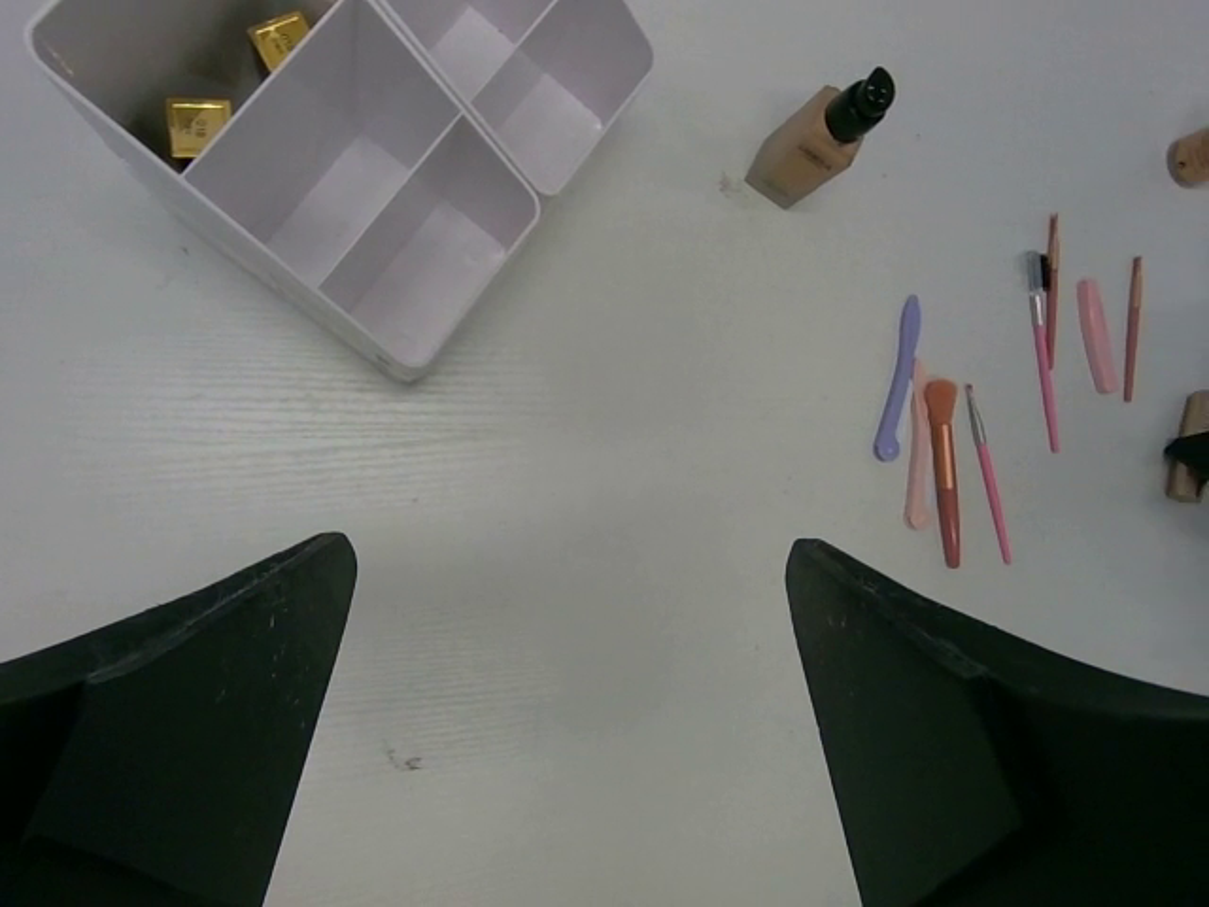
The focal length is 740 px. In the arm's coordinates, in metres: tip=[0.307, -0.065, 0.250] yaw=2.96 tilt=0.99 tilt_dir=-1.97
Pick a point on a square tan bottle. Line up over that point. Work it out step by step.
Square tan bottle: pixel (813, 150)
Where the gripper would land: (441, 531)
Offset right in the picture ≈ 0.175 m
Offset up in the picture ≈ 0.195 m
Picture right, in the arm's axes = (cos(yaw), sin(yaw)) = (cos(2.96), sin(2.96)) = (-0.984, 0.181)
Picture up, in the arm's axes = (-sin(yaw), cos(yaw)) = (-0.181, -0.984)
Move = offset right × picture right + offset up × picture up = 0.175 × (-0.984, 0.181) + 0.195 × (-0.181, -0.984) = (-0.207, -0.160) m
Goal = tip + move = (0.307, -0.065) + (-0.207, -0.160) = (0.100, -0.225) m
Distance to move = √((-0.207)² + (-0.160)²) = 0.262 m
Already lined up (within 0.02 m)? 0.262 ≥ 0.02, so no
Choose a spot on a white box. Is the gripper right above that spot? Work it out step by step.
White box: pixel (374, 178)
Where the gripper would land: (441, 531)
Offset right in the picture ≈ -0.038 m
Offset up in the picture ≈ 0.173 m
Picture right, in the arm's axes = (cos(yaw), sin(yaw)) = (cos(2.96), sin(2.96)) = (-0.984, 0.181)
Picture up, in the arm's axes = (-sin(yaw), cos(yaw)) = (-0.181, -0.984)
Move = offset right × picture right + offset up × picture up = -0.038 × (-0.984, 0.181) + 0.173 × (-0.181, -0.984) = (0.006, -0.177) m
Goal = tip + move = (0.307, -0.065) + (0.006, -0.177) = (0.313, -0.242) m
Distance to move = √(0.006² + (-0.177)²) = 0.177 m
Lined up (within 0.02 m)? 0.177 ≥ 0.02, so no
